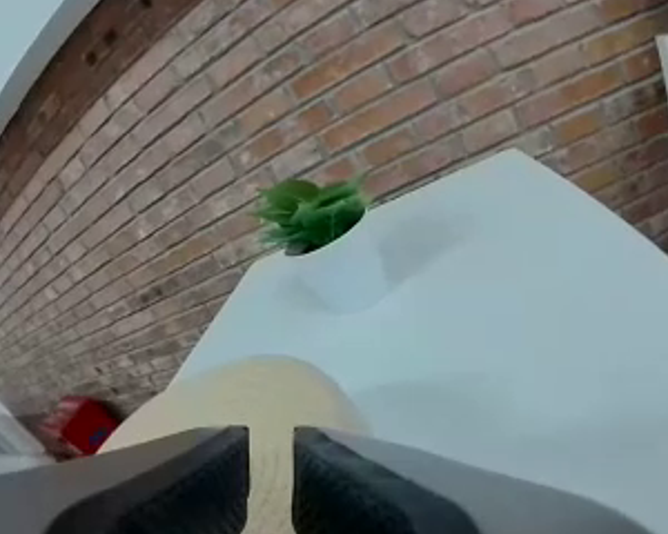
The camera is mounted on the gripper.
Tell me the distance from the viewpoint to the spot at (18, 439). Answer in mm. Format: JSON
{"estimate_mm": 1440}

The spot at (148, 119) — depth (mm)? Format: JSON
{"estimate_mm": 652}

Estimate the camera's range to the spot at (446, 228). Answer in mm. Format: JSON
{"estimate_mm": 476}

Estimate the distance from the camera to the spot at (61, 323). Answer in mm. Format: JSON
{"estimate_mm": 1019}

